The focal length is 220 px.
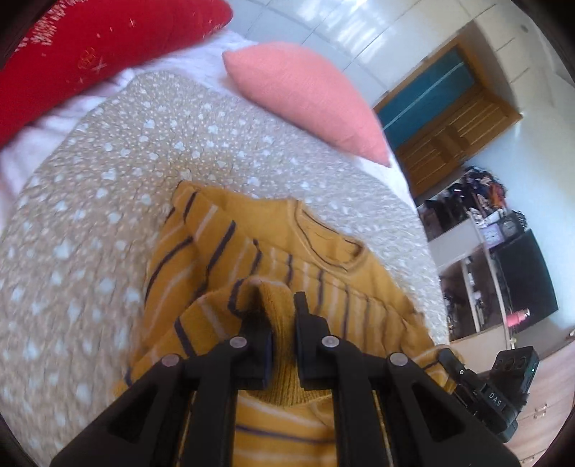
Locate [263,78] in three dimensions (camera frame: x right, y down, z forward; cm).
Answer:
(-3.7, -29.1, 31.7)

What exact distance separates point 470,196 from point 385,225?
2011 mm

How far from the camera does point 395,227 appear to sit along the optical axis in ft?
1.555

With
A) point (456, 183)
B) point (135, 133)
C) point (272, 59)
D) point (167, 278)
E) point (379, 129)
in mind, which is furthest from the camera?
point (456, 183)

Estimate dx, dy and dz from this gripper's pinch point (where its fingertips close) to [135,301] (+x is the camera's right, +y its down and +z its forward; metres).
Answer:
(-0.126, 0.017, 0.022)

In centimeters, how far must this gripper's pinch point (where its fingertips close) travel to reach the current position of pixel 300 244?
13.7

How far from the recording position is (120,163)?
0.613 feet

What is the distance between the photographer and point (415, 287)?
41.0cm

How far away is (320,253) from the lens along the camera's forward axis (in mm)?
280

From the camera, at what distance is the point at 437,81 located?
1.857 meters

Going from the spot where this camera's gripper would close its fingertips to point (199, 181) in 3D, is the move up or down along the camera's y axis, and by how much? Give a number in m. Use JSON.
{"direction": "up", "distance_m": 0.106}

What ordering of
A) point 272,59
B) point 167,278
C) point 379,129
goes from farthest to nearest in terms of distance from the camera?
point 379,129 > point 272,59 > point 167,278

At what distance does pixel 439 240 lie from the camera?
1.518m

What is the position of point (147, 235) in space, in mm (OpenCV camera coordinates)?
(-131, -5, 183)

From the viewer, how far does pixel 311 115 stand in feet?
1.250

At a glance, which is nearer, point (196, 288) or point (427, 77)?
point (196, 288)

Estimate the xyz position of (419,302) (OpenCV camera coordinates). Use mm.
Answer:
(289, 132, 395)

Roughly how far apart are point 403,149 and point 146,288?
3495 mm

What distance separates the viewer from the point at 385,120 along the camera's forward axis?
2.584m

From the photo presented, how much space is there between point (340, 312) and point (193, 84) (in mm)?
440

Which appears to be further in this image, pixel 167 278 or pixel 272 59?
pixel 272 59

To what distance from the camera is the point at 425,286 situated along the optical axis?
44.2 cm

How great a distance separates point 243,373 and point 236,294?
0.179 ft

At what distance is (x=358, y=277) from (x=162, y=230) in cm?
25.0

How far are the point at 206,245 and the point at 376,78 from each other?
7.034 feet

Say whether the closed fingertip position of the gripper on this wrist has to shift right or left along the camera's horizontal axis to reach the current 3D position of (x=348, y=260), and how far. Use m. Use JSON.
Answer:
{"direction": "right", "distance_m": 0.090}

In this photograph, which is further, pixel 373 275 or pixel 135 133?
pixel 373 275
